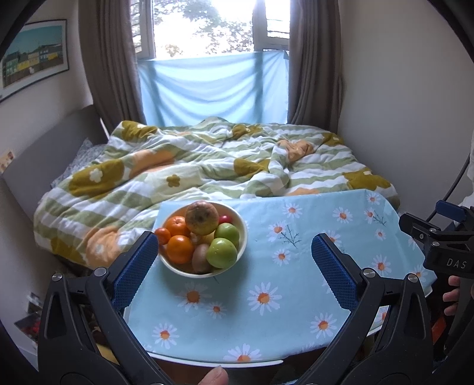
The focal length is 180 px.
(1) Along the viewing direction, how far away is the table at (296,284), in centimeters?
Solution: About 30.5 cm.
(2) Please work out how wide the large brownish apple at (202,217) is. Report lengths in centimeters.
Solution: About 7.0 cm.
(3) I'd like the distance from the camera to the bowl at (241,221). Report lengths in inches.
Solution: About 15.7 in.
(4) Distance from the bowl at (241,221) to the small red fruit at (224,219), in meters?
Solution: About 0.041 m.
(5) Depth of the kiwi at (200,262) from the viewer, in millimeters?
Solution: About 309 mm.
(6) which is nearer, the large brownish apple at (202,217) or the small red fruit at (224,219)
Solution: The large brownish apple.
